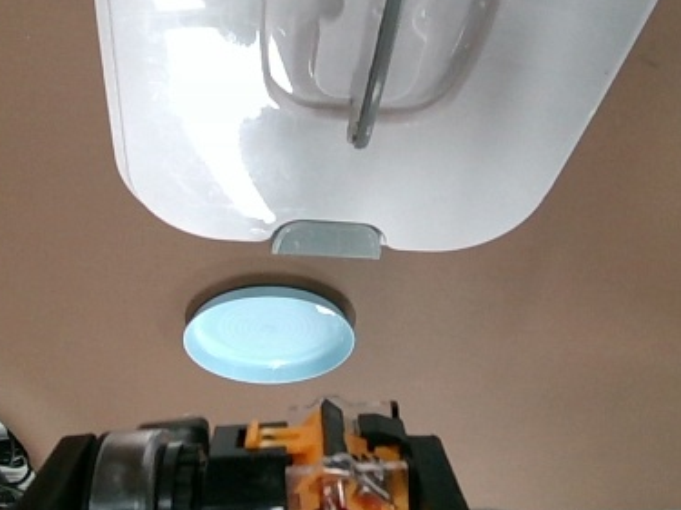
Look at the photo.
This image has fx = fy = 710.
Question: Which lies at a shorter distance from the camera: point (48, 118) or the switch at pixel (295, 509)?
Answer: The switch at pixel (295, 509)

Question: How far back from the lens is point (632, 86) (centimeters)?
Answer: Roughly 53.1 cm

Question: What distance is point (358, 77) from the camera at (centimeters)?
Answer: Roughly 31.8 cm

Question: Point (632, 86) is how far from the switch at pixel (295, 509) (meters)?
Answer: Roughly 0.488 m

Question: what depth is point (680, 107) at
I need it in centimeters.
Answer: Roughly 55.3 cm

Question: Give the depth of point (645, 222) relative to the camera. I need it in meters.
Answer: Roughly 0.663 m

